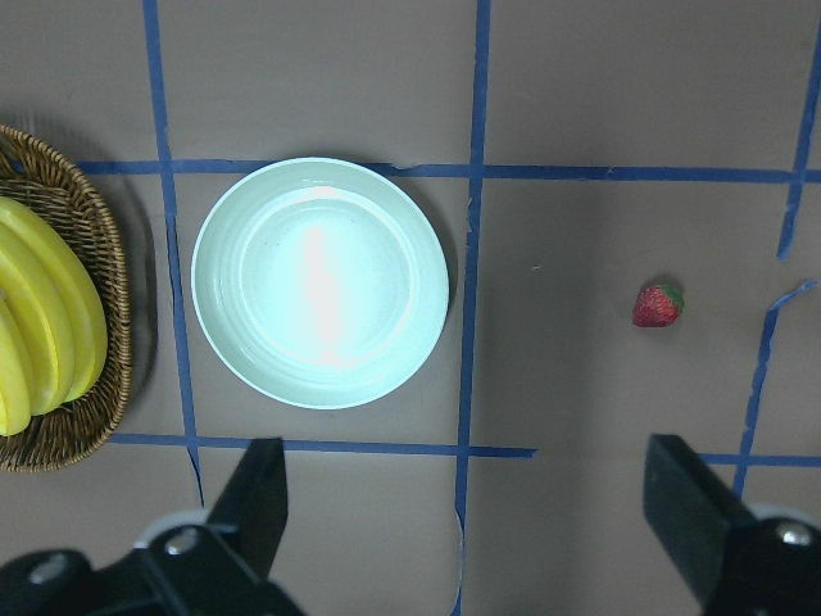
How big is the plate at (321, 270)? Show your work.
Physical size ≈ 19.6 cm
Edge pixels: (191, 283), (447, 283)
Size in the image = 447 − 191 = 256 px
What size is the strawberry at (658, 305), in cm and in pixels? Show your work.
Physical size ≈ 3.1 cm
Edge pixels: (658, 285), (658, 326)
Size in the image = 326 − 285 = 41 px
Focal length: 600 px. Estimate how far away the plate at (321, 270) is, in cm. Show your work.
Depth = focal length × physical size / size in the image = 600 × 19.6 / 256 = 45.9 cm
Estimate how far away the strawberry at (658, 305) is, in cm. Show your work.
Depth = focal length × physical size / size in the image = 600 × 3.1 / 41 = 45.4 cm
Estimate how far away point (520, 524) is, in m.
0.534
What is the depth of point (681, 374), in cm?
48.9
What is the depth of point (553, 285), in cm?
47.3
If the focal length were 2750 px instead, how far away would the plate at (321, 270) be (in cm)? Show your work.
Depth = focal length × physical size / size in the image = 2750 × 19.6 / 256 = 210.5 cm
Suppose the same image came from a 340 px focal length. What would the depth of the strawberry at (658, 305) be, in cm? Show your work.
Depth = focal length × physical size / size in the image = 340 × 3.1 / 41 = 25.7 cm
